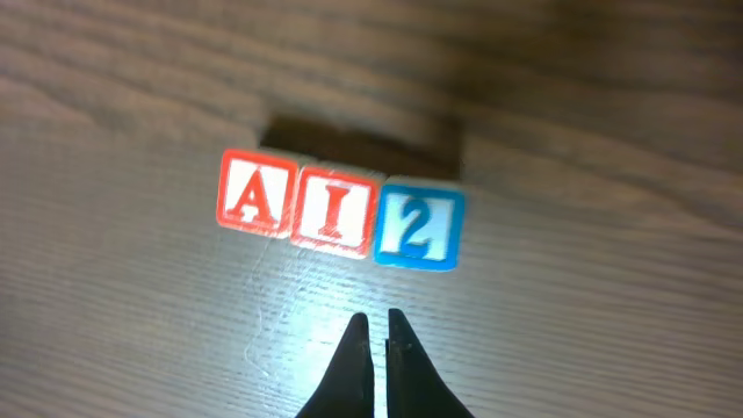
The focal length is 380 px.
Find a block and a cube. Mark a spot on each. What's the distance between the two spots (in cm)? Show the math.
Block: at (422, 204), depth: about 13.2 cm
Cube: at (337, 193), depth: about 13.6 cm
Gap in the image plane: about 3.0 cm
Depth gap = 13.6 - 13.2 = 0.4 cm
Straight-line distance = sqrt(gap in the image plane^2 + depth gap^2) = sqrt(3.0^2 + 0.4^2) = 3.0 cm
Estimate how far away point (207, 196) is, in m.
0.175
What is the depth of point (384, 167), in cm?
16.2
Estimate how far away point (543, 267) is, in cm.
16.0
